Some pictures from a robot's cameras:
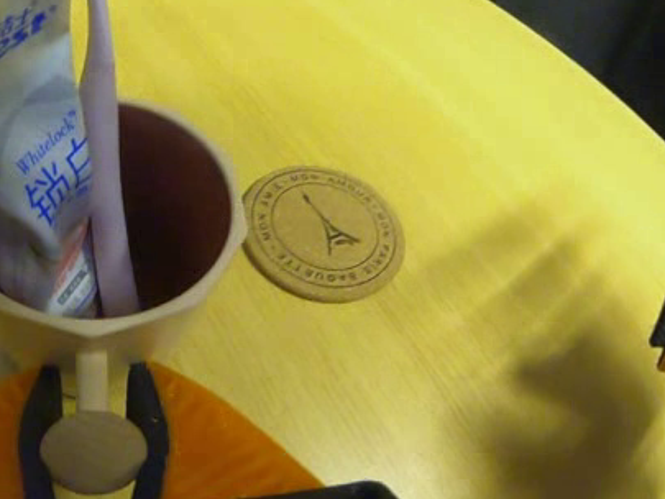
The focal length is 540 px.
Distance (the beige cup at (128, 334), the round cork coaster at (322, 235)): 0.17 m
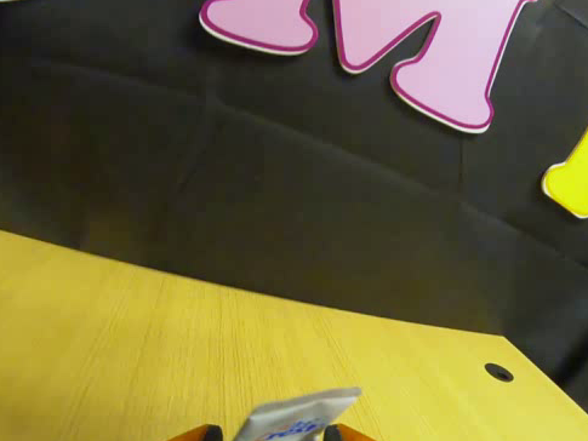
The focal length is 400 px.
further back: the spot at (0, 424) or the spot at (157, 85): the spot at (157, 85)
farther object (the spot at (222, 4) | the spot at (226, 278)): the spot at (226, 278)
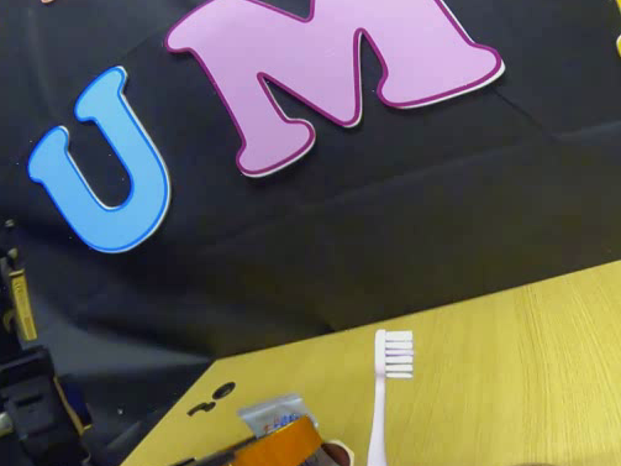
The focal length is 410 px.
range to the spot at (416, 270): 0.56 m
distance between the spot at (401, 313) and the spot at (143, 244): 0.47 m
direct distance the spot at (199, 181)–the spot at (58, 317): 0.63 m
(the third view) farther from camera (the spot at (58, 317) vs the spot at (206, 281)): the spot at (58, 317)
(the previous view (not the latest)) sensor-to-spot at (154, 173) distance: 0.40 m
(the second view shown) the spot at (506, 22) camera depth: 0.37 m
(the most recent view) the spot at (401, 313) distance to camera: 0.61 m
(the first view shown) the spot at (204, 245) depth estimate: 0.15 m
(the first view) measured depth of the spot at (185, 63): 0.31 m
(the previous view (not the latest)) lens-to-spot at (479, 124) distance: 0.42 m
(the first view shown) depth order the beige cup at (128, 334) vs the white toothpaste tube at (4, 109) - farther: the beige cup
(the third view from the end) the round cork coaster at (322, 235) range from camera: 0.27 m
